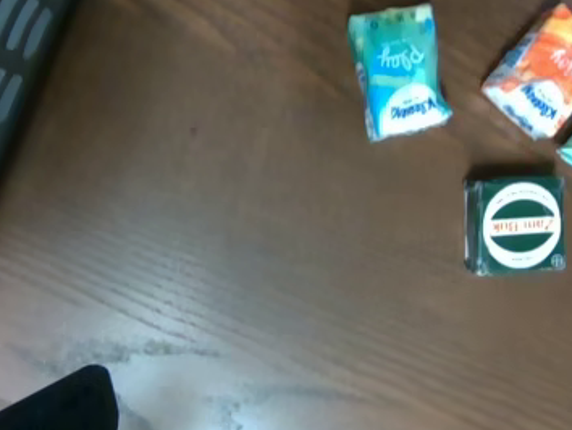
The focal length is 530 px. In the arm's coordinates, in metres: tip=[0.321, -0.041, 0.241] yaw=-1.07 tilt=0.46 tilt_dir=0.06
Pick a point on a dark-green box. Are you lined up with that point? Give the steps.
Dark-green box: at (513, 204)
Going straight down, the gripper lands at: (282, 248)
Error right in the image ≈ 0.145 m
Error up in the image ≈ 0.030 m
Image right, in the arm's axes = (cos(yaw), sin(yaw)) = (cos(-1.07), sin(-1.07)) = (0.480, -0.877)
Image up, in the arm's axes = (-sin(yaw), cos(yaw)) = (0.877, 0.480)
Move = error right × image right + error up × image up = 0.145 × (0.480, -0.877) + 0.030 × (0.877, 0.480) = (0.096, -0.113) m
Goal = tip + move = (0.321, -0.041) + (0.096, -0.113) = (0.417, -0.154) m
Distance to move = √(0.096² + (-0.113)²) = 0.148 m
Lined up (within 0.02 m)? 0.148 ≥ 0.02, so no
